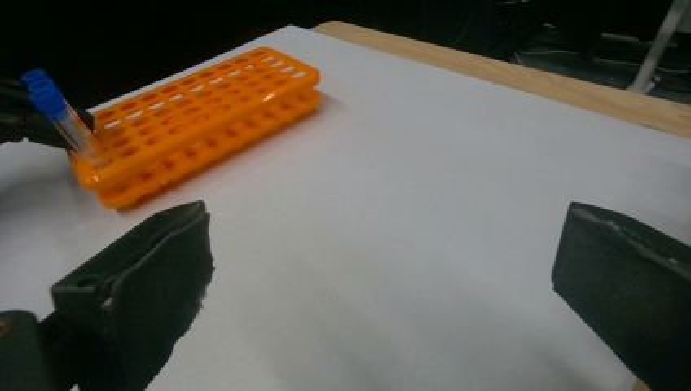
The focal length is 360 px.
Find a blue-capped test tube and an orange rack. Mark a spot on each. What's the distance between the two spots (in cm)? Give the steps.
Blue-capped test tube: pixel (46, 98), depth ≈ 24.2 cm
Orange rack: pixel (194, 119), depth ≈ 33.3 cm
Offset across the image ≈ 6.4 cm
Depth offset = 33.3 - 24.2 = 9.1 cm
Distance = √(offset across the image² + depth offset²) = √(6.4² + 9.1²) = 11.1 cm
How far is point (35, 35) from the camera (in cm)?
80.6
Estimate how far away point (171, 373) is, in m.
0.211
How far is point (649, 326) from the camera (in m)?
0.064
